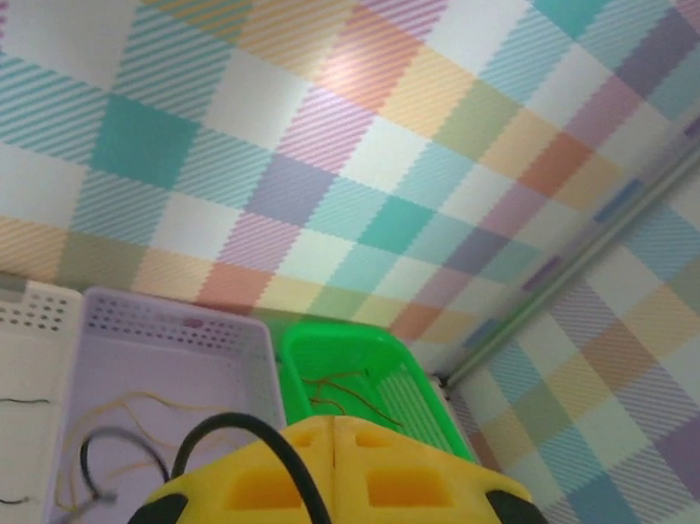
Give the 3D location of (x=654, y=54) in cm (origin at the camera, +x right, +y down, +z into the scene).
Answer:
(38.6, -26.2, 61.0)

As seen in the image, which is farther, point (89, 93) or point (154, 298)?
point (154, 298)

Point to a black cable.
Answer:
[301,472]

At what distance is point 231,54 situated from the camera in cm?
44.5

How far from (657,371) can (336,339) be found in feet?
1.638

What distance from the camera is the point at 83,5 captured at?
378 millimetres

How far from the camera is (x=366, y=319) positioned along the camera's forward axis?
0.814 m

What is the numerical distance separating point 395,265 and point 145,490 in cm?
44.8

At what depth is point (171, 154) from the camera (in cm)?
49.4

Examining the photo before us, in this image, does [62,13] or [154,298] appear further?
[154,298]

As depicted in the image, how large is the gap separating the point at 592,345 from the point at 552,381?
0.099m

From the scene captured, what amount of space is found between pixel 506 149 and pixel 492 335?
45.0 cm

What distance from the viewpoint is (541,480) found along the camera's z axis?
0.849 metres

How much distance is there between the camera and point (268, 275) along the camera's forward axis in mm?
664

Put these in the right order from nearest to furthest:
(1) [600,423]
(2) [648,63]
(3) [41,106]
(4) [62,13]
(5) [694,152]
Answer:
(4) [62,13] → (3) [41,106] → (2) [648,63] → (5) [694,152] → (1) [600,423]

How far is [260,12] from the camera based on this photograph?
42.7 cm

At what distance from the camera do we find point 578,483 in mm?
799

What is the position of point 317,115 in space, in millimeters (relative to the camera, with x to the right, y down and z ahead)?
(-36, -161, 517)
